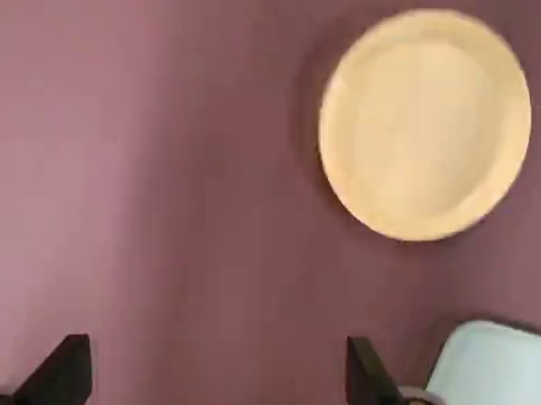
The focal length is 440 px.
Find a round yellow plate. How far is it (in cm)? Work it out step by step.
Position in the image: (425, 118)
Opposite edges: (425, 9), (425, 239)
Span in the image = 239 - 9 = 230 px
Actual span ~ 19.1 cm
Distance = focal length * actual span / span in the image = 440 * 19.1 / 230 = 36.5 cm
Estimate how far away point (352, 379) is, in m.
0.133
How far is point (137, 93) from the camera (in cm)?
34.3
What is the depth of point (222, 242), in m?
0.373
